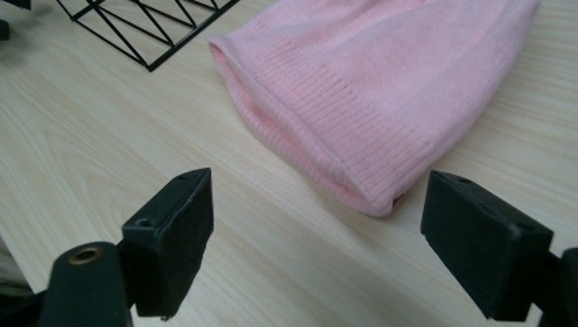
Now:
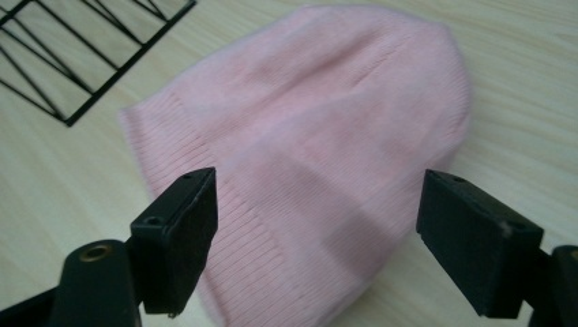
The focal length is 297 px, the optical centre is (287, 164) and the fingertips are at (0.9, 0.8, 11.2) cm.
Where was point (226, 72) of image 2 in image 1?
[309, 1]
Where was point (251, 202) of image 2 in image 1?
[347, 80]
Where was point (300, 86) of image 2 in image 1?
[376, 5]
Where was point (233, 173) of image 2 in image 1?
[329, 59]
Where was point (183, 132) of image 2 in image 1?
[275, 40]
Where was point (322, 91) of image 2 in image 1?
[395, 9]
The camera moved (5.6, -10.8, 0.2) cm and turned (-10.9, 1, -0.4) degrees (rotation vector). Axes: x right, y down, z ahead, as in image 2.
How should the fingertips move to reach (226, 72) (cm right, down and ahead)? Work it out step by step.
Same point in image 1: (309, 1)
Lens distortion: small
Without the rotation = (309, 1) rotated by (10.9, -1, 0.4) degrees = (308, -82)
Disparity in y = -82 - 72 = -154 px
Pixels from centre = -82 - 164 = -246 px
Depth = (focal length * move down - pixels from centre * move ahead) / disparity = (297 * (-10.8) - (-246) * 0.2) / (-154) = (-3207.6 - (-49.2)) / (-154) = -3158.4 / (-154) = 20.5 cm
Right of the camera = (x - centre x) * depth / focal length = (226 - 287) * 20.5 / 297 = -4.2 cm
Down from the camera = (y - centre y) * depth / focal length = (72 - 164) * 20.5 / 297 = -6.4 cm
Offset = (right, down, depth) - fingertips = (-4.2, -6.4, 20.5) - (0.9, 0.8, 11.2) = (-5.1, -7.2, 9.3) cm
Would the fingertips close on that exact spot? no
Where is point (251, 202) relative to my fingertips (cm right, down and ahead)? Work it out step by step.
Same point in image 1: (347, 80)
Lens distortion: small
Without the rotation = (347, 80) rotated by (10.9, -1, 0.4) degrees = (347, 16)
Disparity in y = 16 - 202 = -186 px
Pixels from centre = 16 - 164 = -148 px
Depth = (focal length * move down - pixels from centre * move ahead) / disparity = (297 * (-10.8) - (-148) * 0.2) / (-186) = (-3207.6 - (-29.6)) / (-186) = -3178 / (-186) = 17.1 cm
Right of the camera = (x - centre x) * depth / focal length = (251 - 287) * 17.1 / 297 = -2.1 cm
Down from the camera = (y - centre y) * depth / focal length = (202 - 164) * 17.1 / 297 = 2.2 cm
Offset = (right, down, depth) - fingertips = (-2.1, 2.2, 17.1) - (0.9, 0.8, 11.2) = (-3.0, 1.4, 5.9) cm
Would the fingertips close on that exact spot? no
